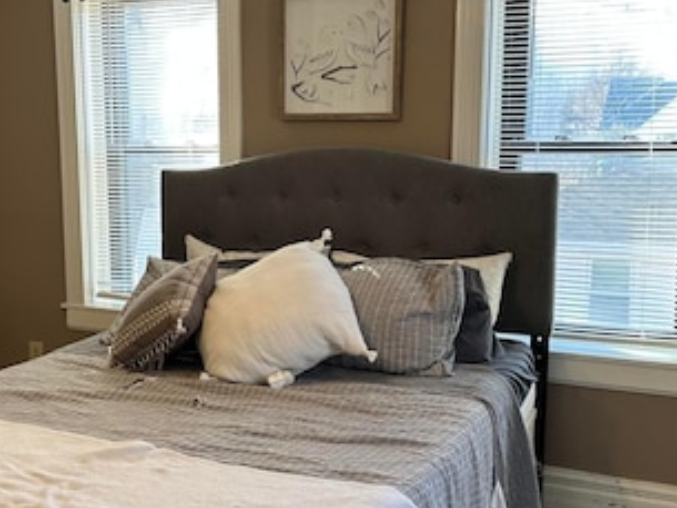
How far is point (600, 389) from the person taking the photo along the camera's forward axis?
3.70 meters

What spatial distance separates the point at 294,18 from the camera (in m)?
3.91

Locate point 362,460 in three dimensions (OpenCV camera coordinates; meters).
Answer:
(0.06, 0.50, 2.32)

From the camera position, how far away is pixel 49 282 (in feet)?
14.9

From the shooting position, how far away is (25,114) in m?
4.46

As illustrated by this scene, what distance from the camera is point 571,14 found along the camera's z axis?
362cm

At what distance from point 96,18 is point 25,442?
2.54m

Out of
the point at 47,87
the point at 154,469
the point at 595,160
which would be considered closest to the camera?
the point at 154,469

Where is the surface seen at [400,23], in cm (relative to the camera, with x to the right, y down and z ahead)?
(23, -88, 376)

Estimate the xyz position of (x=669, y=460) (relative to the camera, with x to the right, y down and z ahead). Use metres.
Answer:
(1.18, 0.75, 3.65)

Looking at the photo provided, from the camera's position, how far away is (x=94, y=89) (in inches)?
173

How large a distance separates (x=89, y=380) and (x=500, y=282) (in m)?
1.46

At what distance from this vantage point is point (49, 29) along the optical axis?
171 inches

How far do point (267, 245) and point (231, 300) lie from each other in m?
0.77

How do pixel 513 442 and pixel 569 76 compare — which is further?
pixel 569 76

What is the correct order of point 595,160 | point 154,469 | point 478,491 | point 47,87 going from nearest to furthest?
point 154,469 → point 478,491 → point 595,160 → point 47,87

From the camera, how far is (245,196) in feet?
12.7

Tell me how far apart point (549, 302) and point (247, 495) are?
5.84 feet

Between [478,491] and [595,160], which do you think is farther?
[595,160]

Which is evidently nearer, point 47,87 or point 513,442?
point 513,442

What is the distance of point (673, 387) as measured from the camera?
3.59 m

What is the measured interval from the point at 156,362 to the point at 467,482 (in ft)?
3.63

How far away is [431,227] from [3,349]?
2.34 m
